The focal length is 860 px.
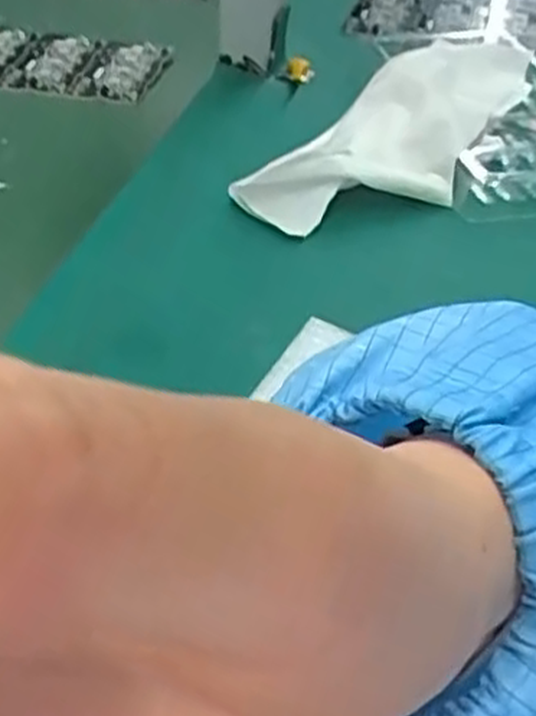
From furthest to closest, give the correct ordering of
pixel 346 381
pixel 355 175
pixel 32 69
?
1. pixel 32 69
2. pixel 355 175
3. pixel 346 381

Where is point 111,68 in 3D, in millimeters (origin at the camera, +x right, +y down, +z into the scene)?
(-124, -230, 668)

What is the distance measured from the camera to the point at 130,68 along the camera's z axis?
0.67 meters

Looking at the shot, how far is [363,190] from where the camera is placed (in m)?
0.50

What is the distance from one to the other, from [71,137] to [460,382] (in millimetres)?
603

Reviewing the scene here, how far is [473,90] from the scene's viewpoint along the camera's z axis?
0.58 m

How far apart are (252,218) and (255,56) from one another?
19.6 cm

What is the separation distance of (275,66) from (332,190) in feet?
0.62

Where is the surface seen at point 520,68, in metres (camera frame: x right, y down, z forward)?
(0.185, -0.212, 0.628)

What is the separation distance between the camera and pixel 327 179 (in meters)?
0.48

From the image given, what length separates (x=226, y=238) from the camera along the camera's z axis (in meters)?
0.49

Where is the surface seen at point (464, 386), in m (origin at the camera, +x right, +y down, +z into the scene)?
(0.034, 0.005, 0.149)

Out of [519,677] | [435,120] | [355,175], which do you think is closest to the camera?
[519,677]

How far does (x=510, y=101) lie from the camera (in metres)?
0.59

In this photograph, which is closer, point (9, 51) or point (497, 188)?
point (497, 188)

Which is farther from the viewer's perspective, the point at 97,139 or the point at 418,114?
the point at 97,139

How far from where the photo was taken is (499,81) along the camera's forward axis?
601mm

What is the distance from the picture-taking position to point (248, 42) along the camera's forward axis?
24.11 inches

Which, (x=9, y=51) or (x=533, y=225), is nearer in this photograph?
(x=533, y=225)

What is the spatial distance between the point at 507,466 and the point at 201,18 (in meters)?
0.74

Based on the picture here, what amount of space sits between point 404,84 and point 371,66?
11.1 centimetres

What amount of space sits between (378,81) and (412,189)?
0.293 feet

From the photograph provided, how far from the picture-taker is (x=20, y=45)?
2.275 ft
